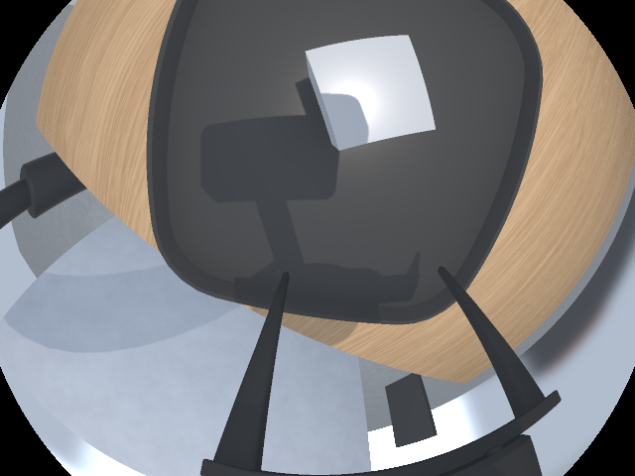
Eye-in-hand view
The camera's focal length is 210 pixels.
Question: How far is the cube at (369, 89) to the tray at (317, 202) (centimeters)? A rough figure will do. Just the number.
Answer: 8

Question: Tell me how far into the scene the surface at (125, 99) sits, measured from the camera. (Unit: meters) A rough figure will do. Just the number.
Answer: 0.09

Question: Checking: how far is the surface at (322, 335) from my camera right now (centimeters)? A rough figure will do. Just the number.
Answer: 20

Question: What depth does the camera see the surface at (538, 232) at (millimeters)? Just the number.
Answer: 143

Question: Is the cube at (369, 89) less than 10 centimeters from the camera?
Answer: yes

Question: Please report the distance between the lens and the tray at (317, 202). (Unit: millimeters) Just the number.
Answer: 130

